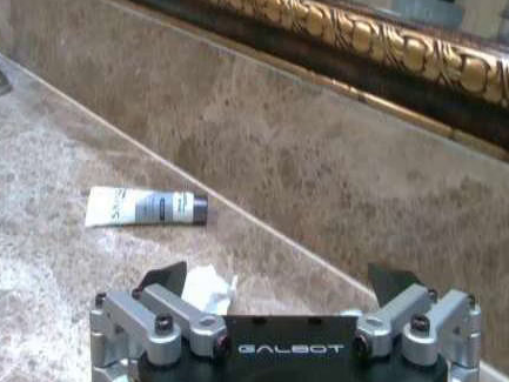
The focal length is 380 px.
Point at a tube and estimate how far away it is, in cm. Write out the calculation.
Position in the image: (146, 208)
Edges: (86, 206), (207, 206)
Span in the image = 207 - 86 = 121 px
Actual span ≈ 11.8 cm
Depth = focal length * actual span / span in the image = 380 * 11.8 / 121 = 37.1 cm
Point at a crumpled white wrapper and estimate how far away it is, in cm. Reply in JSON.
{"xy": [208, 287], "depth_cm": 31.5}
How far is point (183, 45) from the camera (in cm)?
40.3
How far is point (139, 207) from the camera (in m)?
0.367
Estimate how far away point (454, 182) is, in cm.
28.2
